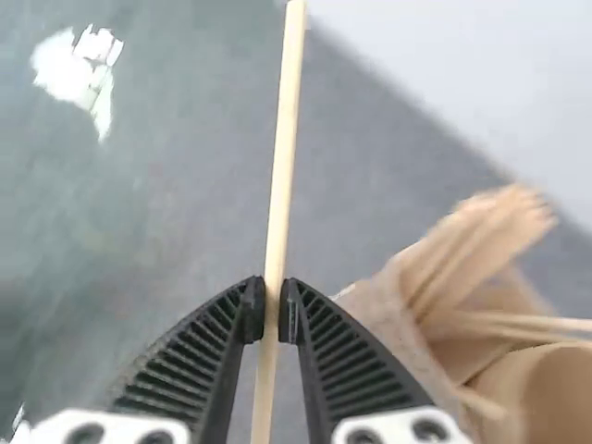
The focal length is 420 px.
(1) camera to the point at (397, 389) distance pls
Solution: I'd estimate 8.7 centimeters.
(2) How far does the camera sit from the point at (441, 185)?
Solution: Close to 43.1 centimeters.
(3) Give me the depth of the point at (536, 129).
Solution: About 40.3 centimeters.
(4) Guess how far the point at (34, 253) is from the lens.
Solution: That's 32.2 centimeters.
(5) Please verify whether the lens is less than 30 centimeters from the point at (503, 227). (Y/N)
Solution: Y
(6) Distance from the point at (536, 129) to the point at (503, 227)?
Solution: Straight line: 24.0 centimeters.
